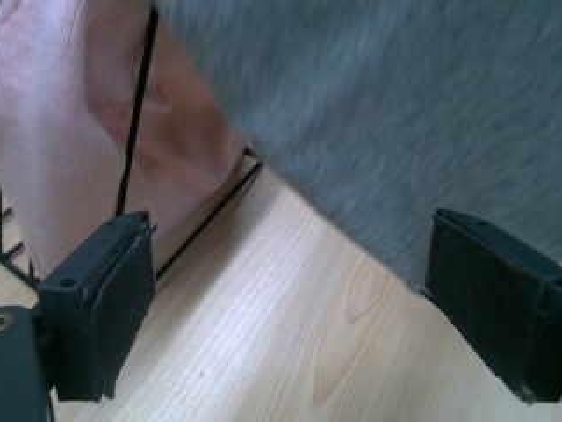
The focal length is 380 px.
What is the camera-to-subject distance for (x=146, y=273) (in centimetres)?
9.1

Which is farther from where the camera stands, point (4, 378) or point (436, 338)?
point (436, 338)

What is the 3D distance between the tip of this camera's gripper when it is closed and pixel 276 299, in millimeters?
154

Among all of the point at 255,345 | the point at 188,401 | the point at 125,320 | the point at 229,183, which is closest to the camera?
the point at 125,320

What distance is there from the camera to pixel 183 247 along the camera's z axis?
27.2 cm

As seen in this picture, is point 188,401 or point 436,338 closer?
point 188,401

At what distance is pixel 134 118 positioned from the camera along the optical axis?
158mm

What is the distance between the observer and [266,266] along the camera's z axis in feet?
0.893

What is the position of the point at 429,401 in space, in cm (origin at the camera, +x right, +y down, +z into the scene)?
(8.8, 11.4, 23.4)

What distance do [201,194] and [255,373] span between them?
121mm

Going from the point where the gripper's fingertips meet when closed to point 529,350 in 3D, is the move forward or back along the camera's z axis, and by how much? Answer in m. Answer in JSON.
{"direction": "back", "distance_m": 0.045}

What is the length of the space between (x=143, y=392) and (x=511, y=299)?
205 millimetres

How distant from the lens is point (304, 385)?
22.8cm

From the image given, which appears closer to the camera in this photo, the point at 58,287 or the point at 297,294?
the point at 58,287

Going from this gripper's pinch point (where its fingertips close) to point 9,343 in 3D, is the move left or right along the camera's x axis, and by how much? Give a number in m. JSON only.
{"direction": "left", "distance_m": 0.041}

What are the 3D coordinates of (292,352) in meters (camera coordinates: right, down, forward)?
(0.007, 0.088, 0.239)

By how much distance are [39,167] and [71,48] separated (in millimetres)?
50

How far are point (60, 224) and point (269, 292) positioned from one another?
14.3 centimetres

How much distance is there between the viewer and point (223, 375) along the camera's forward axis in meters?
0.225

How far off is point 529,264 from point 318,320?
194 mm

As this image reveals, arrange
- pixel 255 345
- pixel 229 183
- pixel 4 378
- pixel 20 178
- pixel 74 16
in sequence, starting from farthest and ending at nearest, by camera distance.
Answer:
pixel 229 183 > pixel 255 345 > pixel 20 178 > pixel 74 16 > pixel 4 378

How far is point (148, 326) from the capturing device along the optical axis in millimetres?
235

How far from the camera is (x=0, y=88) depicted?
12.8cm

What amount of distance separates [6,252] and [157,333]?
0.124 metres

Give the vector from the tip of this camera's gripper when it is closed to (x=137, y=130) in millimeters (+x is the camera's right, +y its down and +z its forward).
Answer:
(-64, -43, 50)

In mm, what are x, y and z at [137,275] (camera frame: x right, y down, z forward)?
(-33, 15, 86)

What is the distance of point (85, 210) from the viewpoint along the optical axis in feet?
0.534
